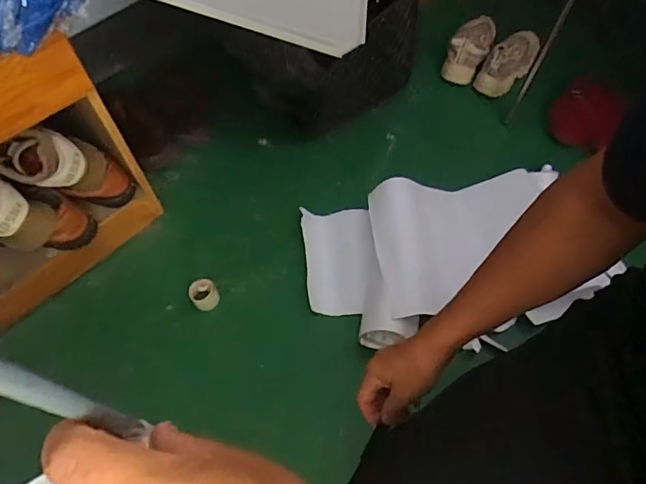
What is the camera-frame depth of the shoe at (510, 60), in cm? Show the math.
Edges: (528, 30), (488, 97)
Actual span across the view ~ 20.5 cm
Span in pixels = sqrt((528 - 488)**2 + (97 - 30)**2) = 78 px
Focal length ~ 480 px
Depth = focal length * actual span / span in pixels = 480 * 20.5 / 78 = 126.2 cm
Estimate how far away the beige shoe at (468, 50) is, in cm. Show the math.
Edges: (488, 16), (447, 82)
Actual span across the view ~ 20.8 cm
Span in pixels = sqrt((488 - 447)**2 + (82 - 16)**2) = 78 px
Depth = focal length * actual span / span in pixels = 480 * 20.8 / 78 = 128.0 cm
